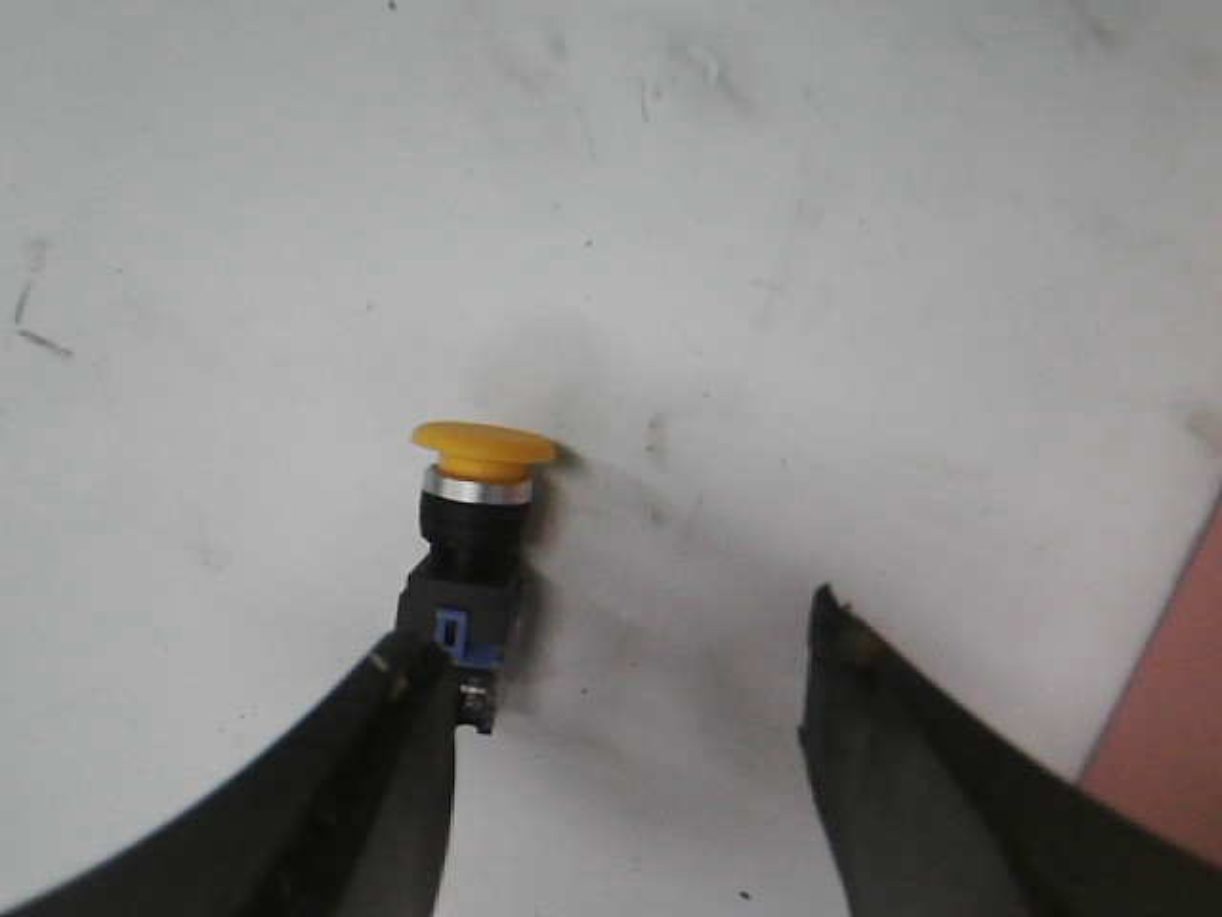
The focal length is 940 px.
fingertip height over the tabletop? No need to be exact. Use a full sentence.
To bring its tips level with the tabletop, the hand must descend 16 cm.
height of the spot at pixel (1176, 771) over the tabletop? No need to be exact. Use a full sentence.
Measured up from the tabletop, the spot at pixel (1176, 771) is at 4 cm.
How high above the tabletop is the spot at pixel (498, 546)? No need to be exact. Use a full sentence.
The spot at pixel (498, 546) is 3 cm above the tabletop.
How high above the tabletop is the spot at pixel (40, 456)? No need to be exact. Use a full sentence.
Relative to the tabletop, the height of the spot at pixel (40, 456) is 0 cm.
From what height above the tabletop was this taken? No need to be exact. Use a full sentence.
The lens's height over the tabletop is 27 cm.
